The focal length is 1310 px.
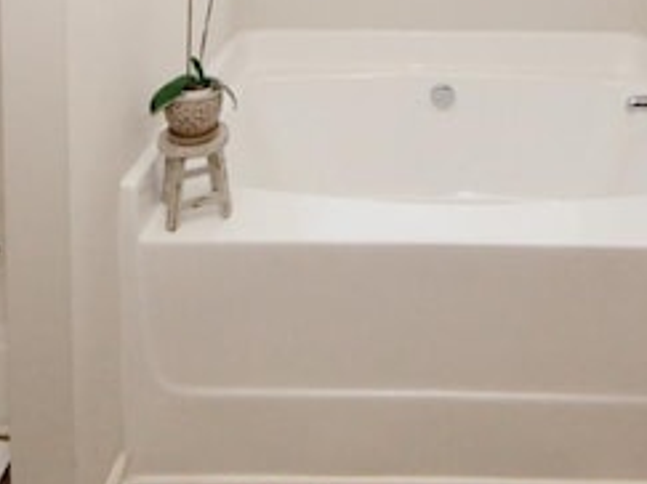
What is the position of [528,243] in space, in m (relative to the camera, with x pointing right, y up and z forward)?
(0.39, 0.00, 2.44)

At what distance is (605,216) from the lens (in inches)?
100

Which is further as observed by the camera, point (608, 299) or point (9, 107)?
point (608, 299)

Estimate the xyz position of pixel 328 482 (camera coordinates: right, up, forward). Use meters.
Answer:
(0.01, -0.46, 2.54)

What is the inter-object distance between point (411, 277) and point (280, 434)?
0.40 meters

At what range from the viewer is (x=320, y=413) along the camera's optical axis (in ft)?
8.28

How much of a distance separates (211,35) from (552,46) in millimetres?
1075

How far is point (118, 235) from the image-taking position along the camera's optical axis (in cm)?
243

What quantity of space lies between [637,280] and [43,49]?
1.16m

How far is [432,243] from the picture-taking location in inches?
96.7

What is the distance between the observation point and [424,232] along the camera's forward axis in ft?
8.17

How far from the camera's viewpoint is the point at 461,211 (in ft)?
8.52

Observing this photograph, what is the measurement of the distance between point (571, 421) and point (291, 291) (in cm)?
59

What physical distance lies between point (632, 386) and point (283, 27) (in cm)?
199

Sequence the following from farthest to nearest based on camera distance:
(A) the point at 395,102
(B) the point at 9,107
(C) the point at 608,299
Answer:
(A) the point at 395,102 > (C) the point at 608,299 > (B) the point at 9,107

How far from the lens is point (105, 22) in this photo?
2266 mm

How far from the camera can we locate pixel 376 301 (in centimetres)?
248

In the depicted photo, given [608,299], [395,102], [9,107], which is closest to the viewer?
[9,107]

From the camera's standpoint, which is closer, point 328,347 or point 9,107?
point 9,107

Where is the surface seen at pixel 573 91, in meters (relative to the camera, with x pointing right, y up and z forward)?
(0.73, 0.44, 3.78)

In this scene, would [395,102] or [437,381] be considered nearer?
[437,381]

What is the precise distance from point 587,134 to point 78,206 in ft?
6.65

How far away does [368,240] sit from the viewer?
2.47 m
